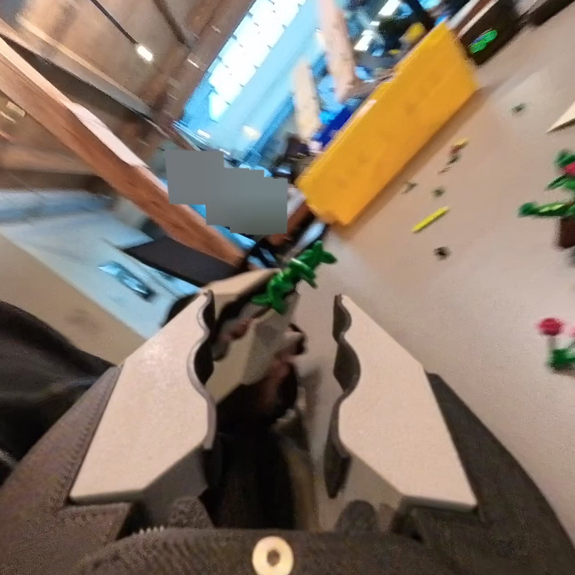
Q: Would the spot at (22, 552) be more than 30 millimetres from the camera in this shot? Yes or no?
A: yes
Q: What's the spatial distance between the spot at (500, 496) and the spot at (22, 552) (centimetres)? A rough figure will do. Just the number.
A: 8
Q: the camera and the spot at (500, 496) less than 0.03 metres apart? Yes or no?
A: no
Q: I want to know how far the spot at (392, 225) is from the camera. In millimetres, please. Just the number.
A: 414
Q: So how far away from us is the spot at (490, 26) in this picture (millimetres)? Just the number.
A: 603
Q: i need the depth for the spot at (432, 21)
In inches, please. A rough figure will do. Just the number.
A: 60
